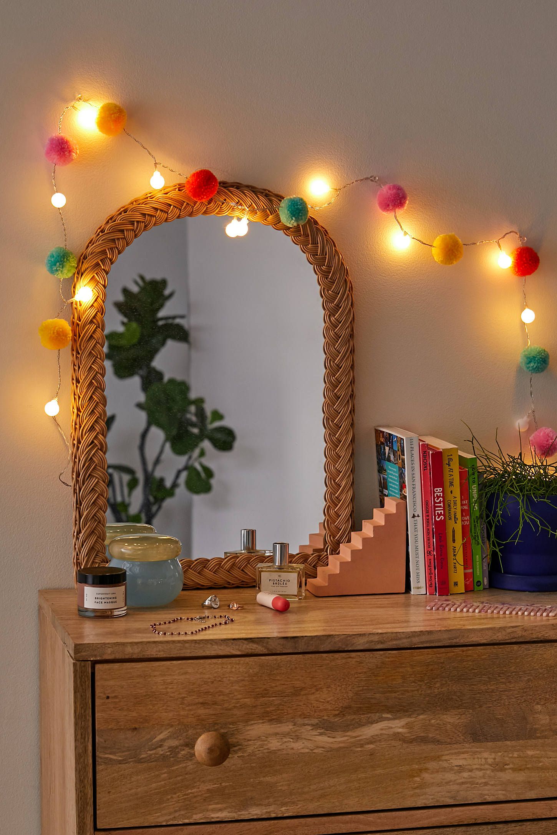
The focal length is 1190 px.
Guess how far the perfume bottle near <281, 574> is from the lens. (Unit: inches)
around 63.9 inches
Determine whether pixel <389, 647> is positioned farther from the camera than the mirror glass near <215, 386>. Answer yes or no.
no
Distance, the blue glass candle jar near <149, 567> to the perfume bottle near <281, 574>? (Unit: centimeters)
around 18.5 centimeters
